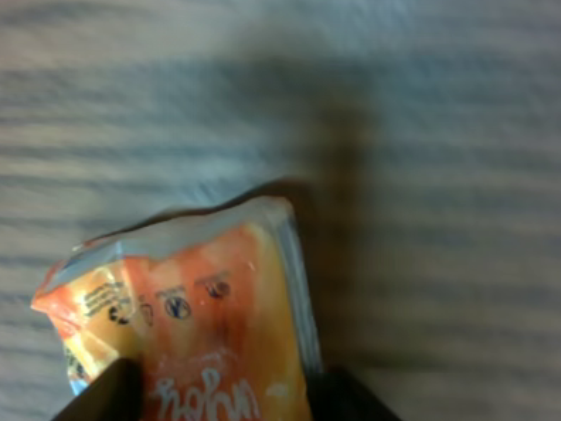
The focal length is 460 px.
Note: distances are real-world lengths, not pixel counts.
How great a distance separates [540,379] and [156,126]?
0.100 metres

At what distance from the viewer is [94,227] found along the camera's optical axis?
0.101 metres

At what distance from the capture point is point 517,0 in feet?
0.300

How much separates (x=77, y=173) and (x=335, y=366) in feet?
0.239

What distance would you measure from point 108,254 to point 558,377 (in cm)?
10.0

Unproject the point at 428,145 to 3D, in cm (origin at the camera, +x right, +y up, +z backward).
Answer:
(3.0, 1.3, -9.7)

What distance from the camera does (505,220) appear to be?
9.9 cm

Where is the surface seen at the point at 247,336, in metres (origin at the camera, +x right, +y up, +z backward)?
(-0.007, -0.024, -0.086)

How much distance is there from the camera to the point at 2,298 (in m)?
0.105

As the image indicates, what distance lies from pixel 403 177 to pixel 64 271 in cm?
7.3

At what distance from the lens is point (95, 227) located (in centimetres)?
10.1

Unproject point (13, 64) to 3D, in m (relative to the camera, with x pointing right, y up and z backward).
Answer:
(-0.059, 0.032, -0.095)

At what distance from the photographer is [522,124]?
95 millimetres

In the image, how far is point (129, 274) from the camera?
0.287 ft

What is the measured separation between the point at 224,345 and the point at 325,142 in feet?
0.149

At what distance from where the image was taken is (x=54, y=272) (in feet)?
0.315

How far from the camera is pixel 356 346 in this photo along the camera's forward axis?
105mm

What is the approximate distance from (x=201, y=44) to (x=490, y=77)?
0.058 m
